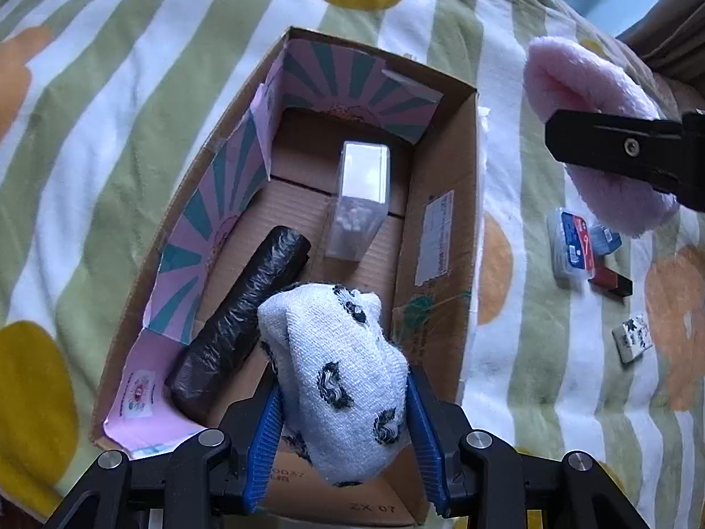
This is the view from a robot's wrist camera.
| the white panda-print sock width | 0.041 metres. |
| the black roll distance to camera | 0.225 metres. |
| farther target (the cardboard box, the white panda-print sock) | The cardboard box. |
